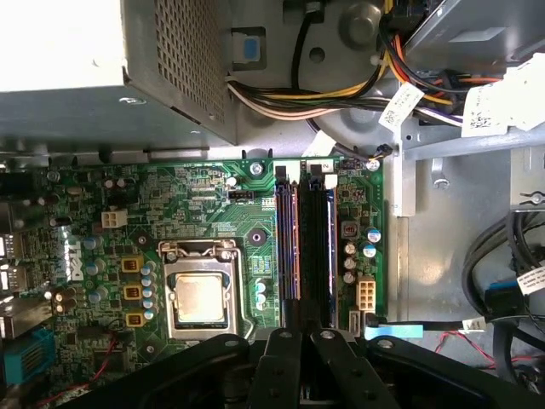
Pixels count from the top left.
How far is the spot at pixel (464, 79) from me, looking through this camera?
It's about 19.8 cm away.
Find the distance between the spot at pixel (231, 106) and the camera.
20.3 cm, roughly.
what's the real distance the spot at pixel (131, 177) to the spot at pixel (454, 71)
Around 20.6 cm.
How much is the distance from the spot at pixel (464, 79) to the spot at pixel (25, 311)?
About 30.5 cm apart.
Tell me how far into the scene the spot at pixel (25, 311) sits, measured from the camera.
Somewhere near 21.0 cm.
